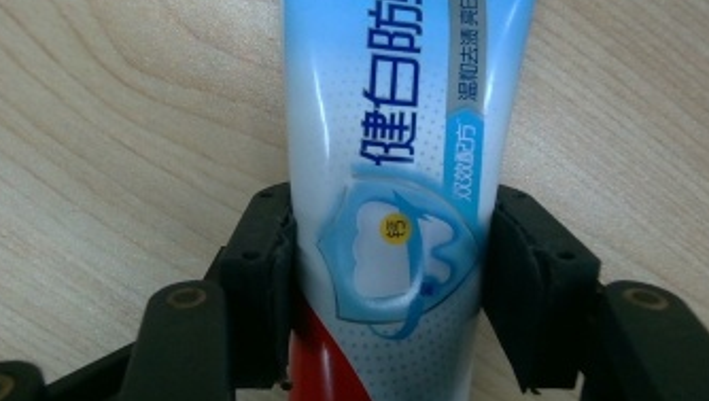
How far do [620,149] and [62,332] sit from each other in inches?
5.60

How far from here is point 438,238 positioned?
85 mm

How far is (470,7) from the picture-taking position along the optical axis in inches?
3.55

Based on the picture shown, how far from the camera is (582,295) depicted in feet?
0.22

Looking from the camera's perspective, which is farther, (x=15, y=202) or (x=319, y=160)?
(x=15, y=202)

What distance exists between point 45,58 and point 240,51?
46 mm

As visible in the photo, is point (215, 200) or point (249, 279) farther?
point (215, 200)

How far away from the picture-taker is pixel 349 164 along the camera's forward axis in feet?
0.28

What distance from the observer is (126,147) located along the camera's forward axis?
4.25 inches

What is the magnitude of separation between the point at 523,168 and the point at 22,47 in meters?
0.12

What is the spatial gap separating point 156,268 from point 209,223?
0.02 meters

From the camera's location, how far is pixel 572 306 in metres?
0.07

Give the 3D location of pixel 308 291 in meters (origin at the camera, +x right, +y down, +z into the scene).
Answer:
(-0.007, 0.015, 0.076)

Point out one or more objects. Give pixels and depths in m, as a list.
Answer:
- toothpaste tube (400,134): 0.086 m

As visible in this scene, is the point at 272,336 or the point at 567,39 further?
the point at 567,39

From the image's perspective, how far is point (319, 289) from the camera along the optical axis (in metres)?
0.07

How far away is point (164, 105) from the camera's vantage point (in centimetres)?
10.7

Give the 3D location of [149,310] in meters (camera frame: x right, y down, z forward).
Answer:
(-0.028, 0.015, 0.062)
